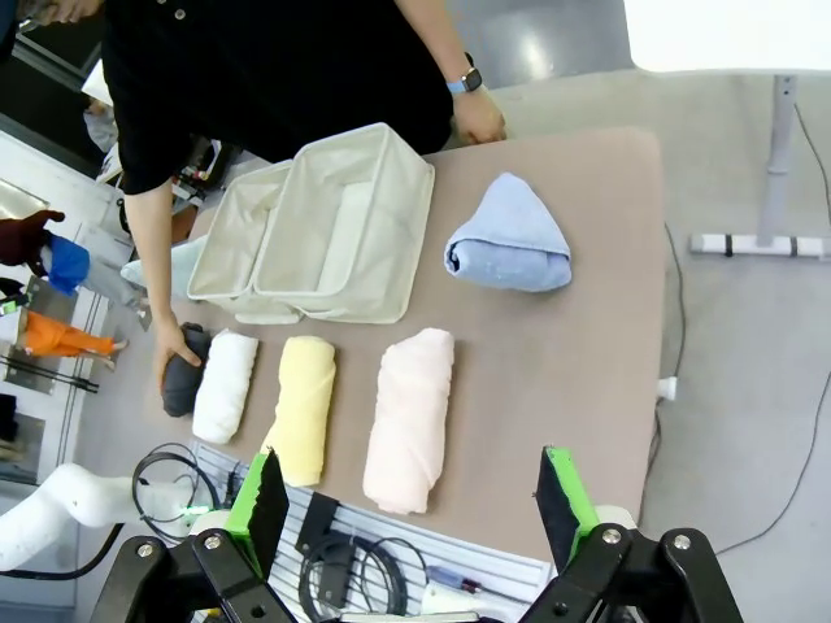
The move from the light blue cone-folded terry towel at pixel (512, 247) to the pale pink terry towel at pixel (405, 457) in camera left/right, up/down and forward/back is 4.7 in to the left, 9.8 in down and 2.3 in forward.
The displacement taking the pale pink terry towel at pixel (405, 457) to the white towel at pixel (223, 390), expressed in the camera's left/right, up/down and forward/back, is 13.5 in to the left, 1.6 in up and 9.9 in forward.
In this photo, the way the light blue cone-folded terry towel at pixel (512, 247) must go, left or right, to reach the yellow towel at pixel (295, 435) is left.
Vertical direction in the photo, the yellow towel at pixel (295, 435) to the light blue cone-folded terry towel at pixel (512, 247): up.
